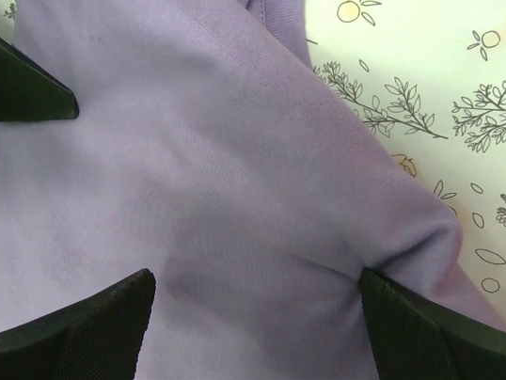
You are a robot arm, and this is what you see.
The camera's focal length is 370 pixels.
**Question:** How far is it from the fingertips to the lavender cloth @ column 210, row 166 (inches)? Answer in a sentence.
**Answer:** Measured from the fingertips, the lavender cloth is 1.9 inches away.

